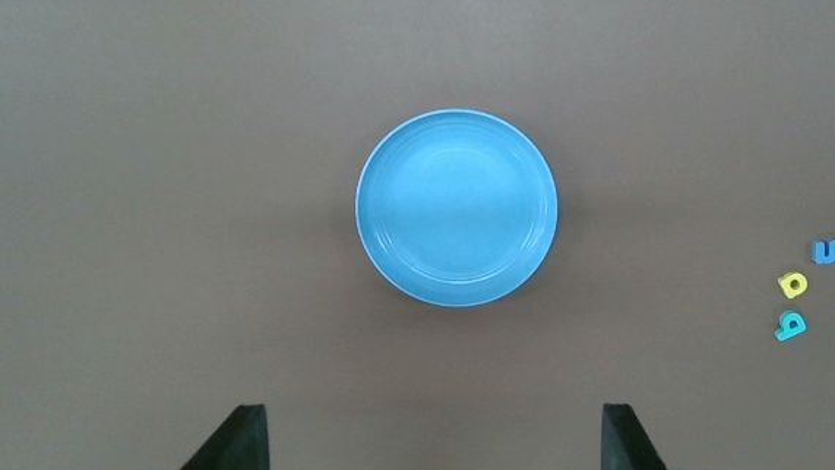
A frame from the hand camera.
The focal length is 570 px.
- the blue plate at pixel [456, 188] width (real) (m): 0.196
